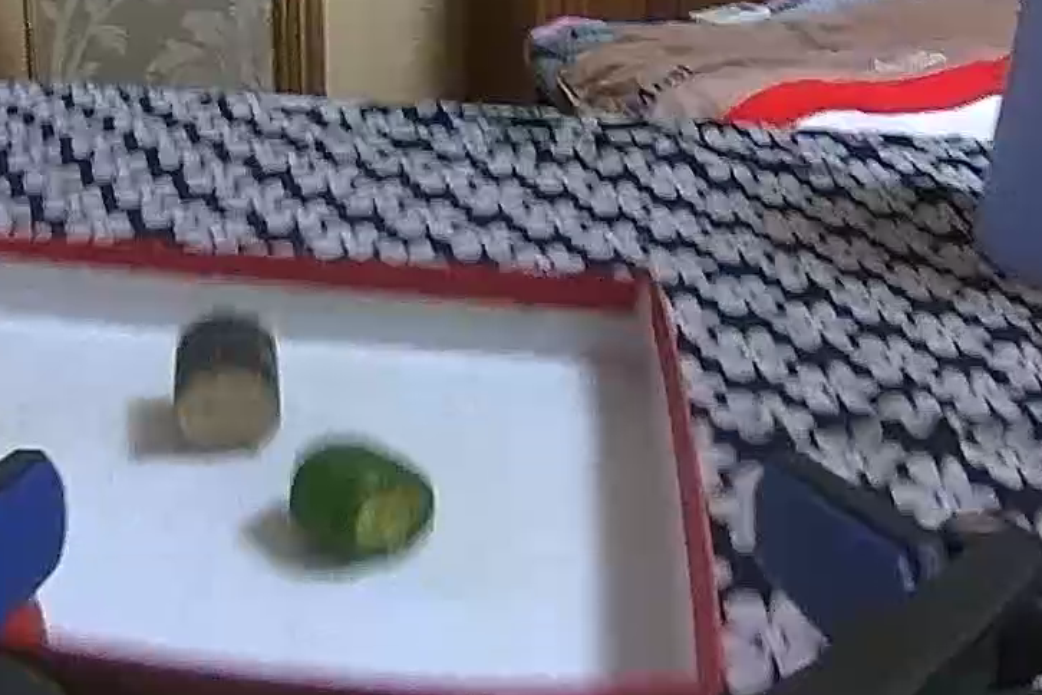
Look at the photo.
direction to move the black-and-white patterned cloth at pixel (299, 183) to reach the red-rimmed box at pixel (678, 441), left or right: right
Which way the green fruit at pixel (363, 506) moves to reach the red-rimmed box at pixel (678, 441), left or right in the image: right.
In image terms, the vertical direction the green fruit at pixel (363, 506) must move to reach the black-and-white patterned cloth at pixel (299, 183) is up.
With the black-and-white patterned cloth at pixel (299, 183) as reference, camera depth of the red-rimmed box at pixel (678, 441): closer.
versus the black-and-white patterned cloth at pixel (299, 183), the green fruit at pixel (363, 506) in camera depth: closer
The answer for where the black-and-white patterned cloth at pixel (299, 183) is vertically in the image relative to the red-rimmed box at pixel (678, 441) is up.
